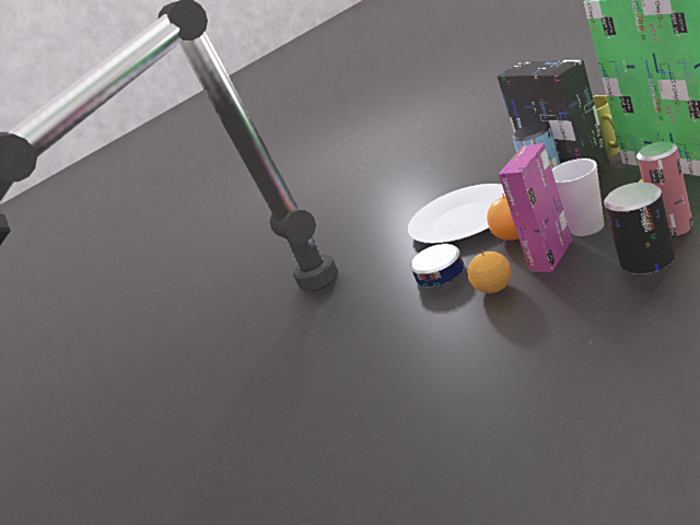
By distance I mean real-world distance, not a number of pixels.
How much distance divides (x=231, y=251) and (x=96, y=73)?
0.706m

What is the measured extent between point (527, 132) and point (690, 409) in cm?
64.4

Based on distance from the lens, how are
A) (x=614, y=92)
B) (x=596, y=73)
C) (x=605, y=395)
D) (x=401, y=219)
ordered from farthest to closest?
1. (x=596, y=73)
2. (x=401, y=219)
3. (x=614, y=92)
4. (x=605, y=395)

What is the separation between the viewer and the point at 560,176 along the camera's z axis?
1.195 m

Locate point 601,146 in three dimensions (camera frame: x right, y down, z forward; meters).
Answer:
(0.447, -0.208, 1.332)

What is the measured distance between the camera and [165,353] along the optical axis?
1393mm

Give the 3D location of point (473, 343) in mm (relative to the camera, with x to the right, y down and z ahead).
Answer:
(173, 114, 1049)

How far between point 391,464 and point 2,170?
0.614 metres

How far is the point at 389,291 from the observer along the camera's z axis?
50.01 inches

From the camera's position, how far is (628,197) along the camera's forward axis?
1.009 meters

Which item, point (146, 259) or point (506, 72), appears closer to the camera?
point (506, 72)

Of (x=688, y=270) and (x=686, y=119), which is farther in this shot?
(x=686, y=119)

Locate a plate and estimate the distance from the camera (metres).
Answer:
(455, 214), 1.420 metres

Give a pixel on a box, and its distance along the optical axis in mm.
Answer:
[557,106], 1291 mm

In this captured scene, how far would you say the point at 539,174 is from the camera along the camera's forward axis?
3.613 feet

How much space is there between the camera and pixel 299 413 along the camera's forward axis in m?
1.064

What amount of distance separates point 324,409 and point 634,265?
1.557 feet

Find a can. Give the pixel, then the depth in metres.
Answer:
[640,228], 0.995 metres

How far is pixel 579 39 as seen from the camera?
209.7cm

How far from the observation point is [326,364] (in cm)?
114.8
